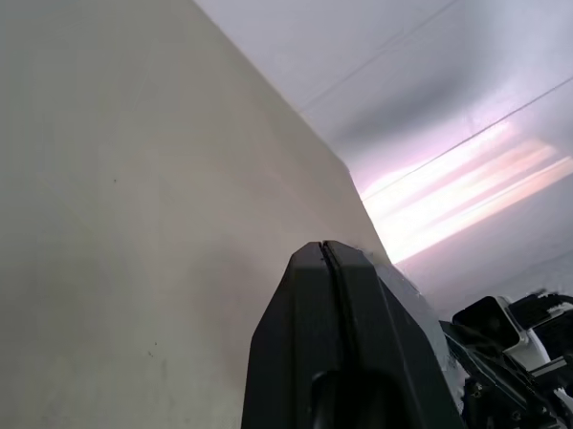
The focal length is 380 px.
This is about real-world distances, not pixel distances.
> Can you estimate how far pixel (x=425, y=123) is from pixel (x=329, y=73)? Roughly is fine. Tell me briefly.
28 centimeters
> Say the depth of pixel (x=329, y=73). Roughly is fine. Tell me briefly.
Around 64 centimeters.
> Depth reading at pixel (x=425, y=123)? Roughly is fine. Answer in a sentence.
That's 81 centimeters.
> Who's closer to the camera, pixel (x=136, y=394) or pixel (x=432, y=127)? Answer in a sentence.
It's pixel (x=136, y=394).
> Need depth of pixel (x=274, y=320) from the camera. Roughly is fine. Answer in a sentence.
It's 7 centimeters away.
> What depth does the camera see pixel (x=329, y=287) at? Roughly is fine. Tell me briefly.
Close to 7 centimeters.
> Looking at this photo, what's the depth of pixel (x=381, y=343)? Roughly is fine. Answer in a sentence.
Its depth is about 6 centimeters.
